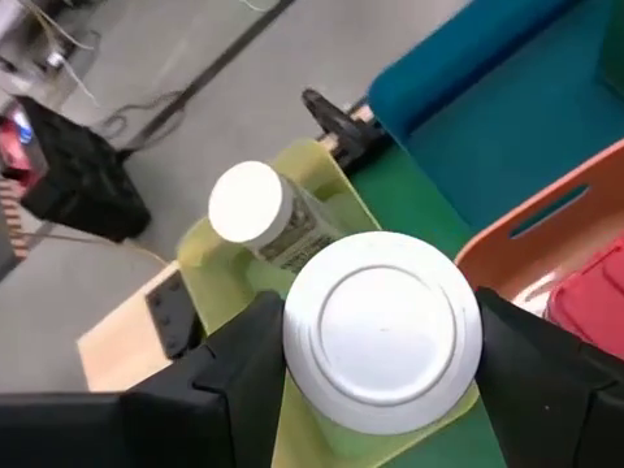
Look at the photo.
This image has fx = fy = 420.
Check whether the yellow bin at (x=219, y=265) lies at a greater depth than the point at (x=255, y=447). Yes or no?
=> yes
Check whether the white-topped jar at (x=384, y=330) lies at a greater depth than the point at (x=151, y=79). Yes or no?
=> no
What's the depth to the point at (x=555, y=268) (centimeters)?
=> Depth: 24.4 cm.
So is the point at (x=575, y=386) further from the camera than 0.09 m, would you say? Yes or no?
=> no
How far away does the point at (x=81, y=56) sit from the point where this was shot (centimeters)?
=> 221.2 cm or so.
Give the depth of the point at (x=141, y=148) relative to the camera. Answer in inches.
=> The point at (x=141, y=148) sits about 71.0 in away.
